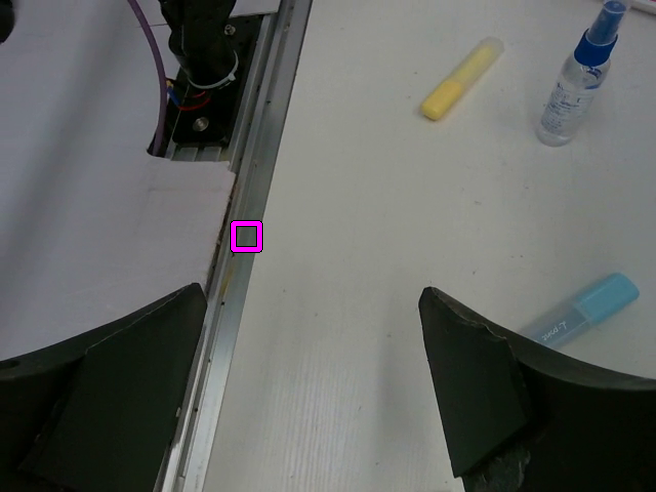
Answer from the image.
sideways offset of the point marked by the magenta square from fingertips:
left 7.8 cm
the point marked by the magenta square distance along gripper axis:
19.0 cm
